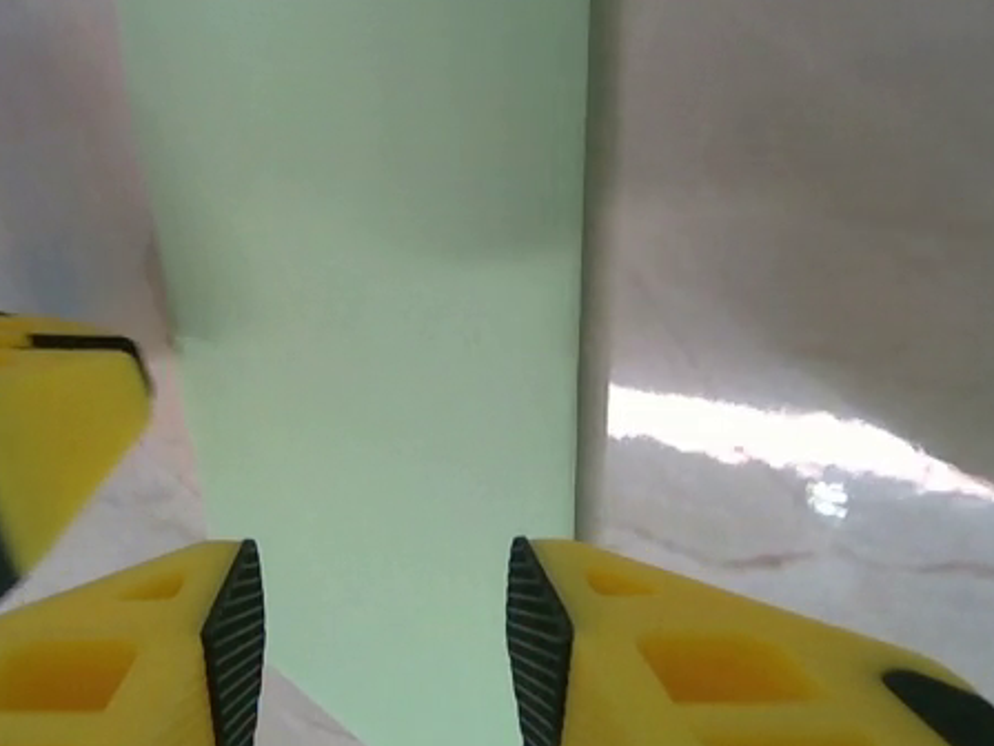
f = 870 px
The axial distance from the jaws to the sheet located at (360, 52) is 6.3 centimeters.
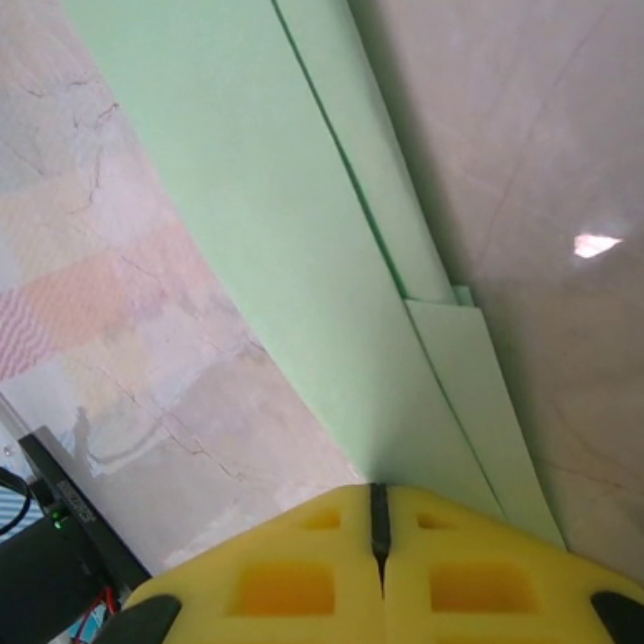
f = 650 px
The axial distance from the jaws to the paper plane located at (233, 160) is 1.6 centimeters.
